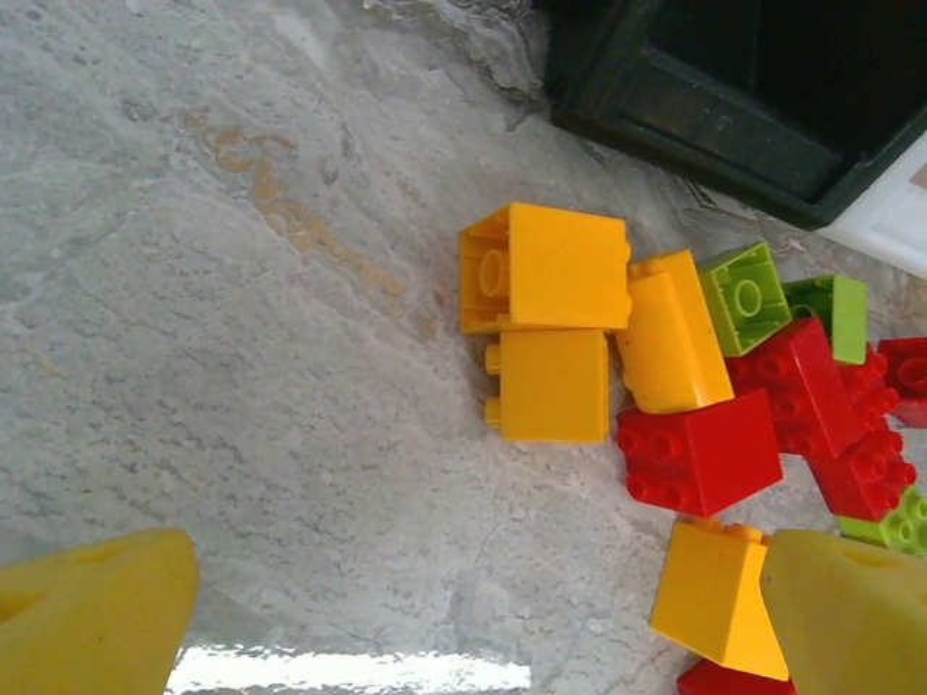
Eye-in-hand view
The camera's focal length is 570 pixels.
<question>Identify the direction, left or right, in which the orange-yellow brick at <668, 343> must move to be horizontally centred in the picture.</question>
<answer>Left</answer>
<question>Hey, the place where the yellow lego at <539, 267> is: how would the orange-yellow brick at <668, 343> have to move to get there, in the camera's left/right, up/down and forward/back?</question>
<answer>0.042 metres to the left, 0.020 metres up, 0.023 metres back</answer>
<question>Is the 0.06 metres opening of the gripper wide enough for the orange-yellow brick at <668, 343>? Reply YES or NO.</question>
<answer>YES</answer>
<question>Can you tell me if the yellow lego at <539, 267> is too wide for a gripper that opens to 0.07 metres? Reply YES or NO.</question>
<answer>NO</answer>
